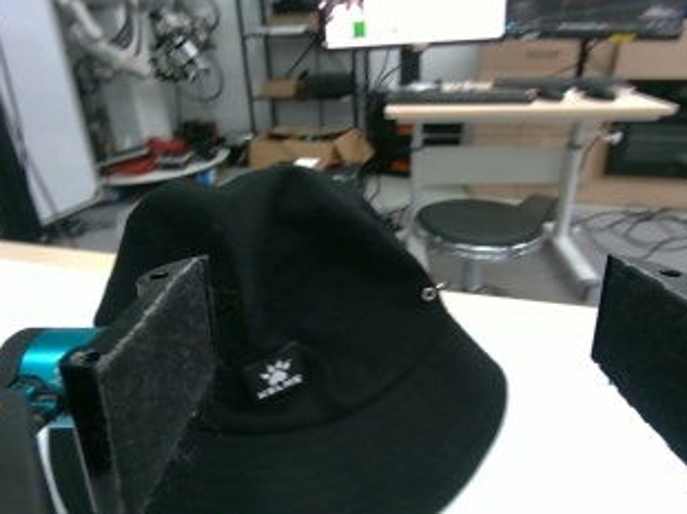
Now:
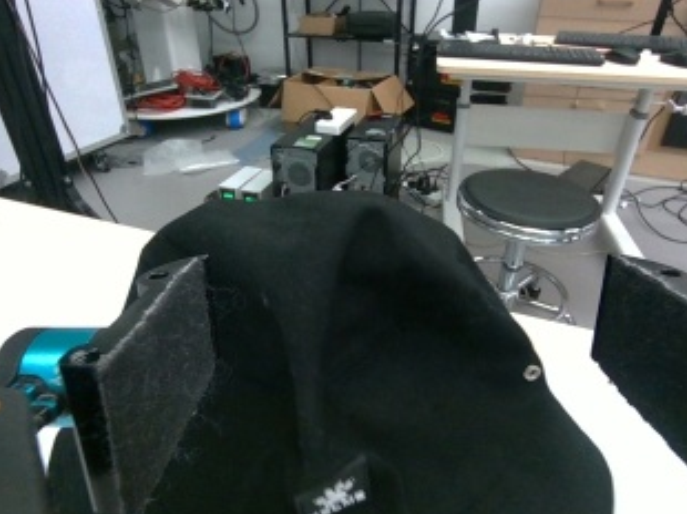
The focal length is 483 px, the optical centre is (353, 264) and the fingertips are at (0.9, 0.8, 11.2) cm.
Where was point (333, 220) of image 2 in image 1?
[265, 178]
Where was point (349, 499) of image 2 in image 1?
[288, 381]
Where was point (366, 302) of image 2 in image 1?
[295, 242]
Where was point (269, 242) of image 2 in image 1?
[217, 192]
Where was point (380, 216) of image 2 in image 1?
[298, 174]
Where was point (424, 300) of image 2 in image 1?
[336, 236]
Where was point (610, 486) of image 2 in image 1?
[503, 386]
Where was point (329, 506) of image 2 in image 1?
[273, 384]
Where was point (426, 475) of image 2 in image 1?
[349, 367]
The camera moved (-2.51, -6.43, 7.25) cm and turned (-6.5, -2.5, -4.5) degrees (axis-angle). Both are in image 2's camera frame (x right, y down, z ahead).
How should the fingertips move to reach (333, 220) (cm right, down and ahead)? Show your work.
In image 1: (265, 178)
Lens distortion: small
Corrected for the turn = (265, 178) rotated by (6.5, 2.5, 4.5) degrees = (294, 115)
Parallax in y = 115 - 220 = -105 px
Pixels from centre = 115 - 264 = -149 px
Depth = (focal length * move down - pixels from centre * move ahead) / parallax = (483 * (-6.43) - (-149) * 7.25) / (-105) = (-3105.69 - (-1080.25)) / (-105) = -2025.44 / (-105) = 19.3 cm
Right of the camera = (x - centre x) * depth / focal length = (333 - 353) * 19.3 / 483 = -0.8 cm
Down from the camera = (y - centre y) * depth / focal length = (220 - 264) * 19.3 / 483 = -1.8 cm
From the fingertips = (right, down, depth) - fingertips = (-0.8, -1.8, 19.3) - (0.9, 0.8, 11.2) = (-1.7, -2.6, 8.1) cm
Between the fingers? no
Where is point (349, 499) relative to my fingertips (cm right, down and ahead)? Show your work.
In image 1: (288, 381)
Lens distortion: small
Corrected for the turn = (288, 381) rotated by (6.5, 2.5, 4.5) degrees = (304, 319)
Parallax in y = 319 - 499 = -180 px
Pixels from centre = 319 - 264 = 55 px
Depth = (focal length * move down - pixels from centre * move ahead) / parallax = (483 * (-6.43) - 55 * 7.25) / (-180) = (-3105.69 - 398.75) / (-180) = -3504.44 / (-180) = 19.5 cm
Right of the camera = (x - centre x) * depth / focal length = (349 - 353) * 19.5 / 483 = -0.2 cm
Down from the camera = (y - centre y) * depth / focal length = (499 - 264) * 19.5 / 483 = 9.5 cm
From the fingertips = (right, down, depth) - fingertips = (-0.2, 9.5, 19.5) - (0.9, 0.8, 11.2) = (-1.1, 8.7, 8.3) cm
Between the fingers? no
